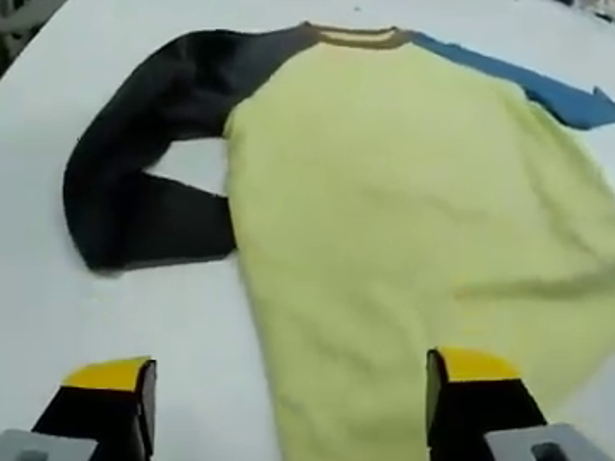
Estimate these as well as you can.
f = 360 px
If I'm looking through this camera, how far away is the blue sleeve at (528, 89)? I'd estimate 354 millimetres.
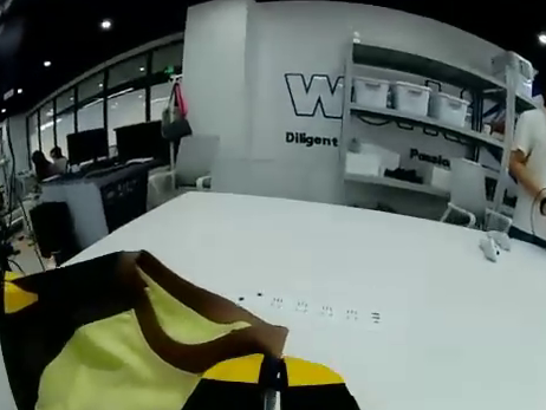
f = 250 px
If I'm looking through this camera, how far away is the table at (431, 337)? I'd estimate 297 millimetres.
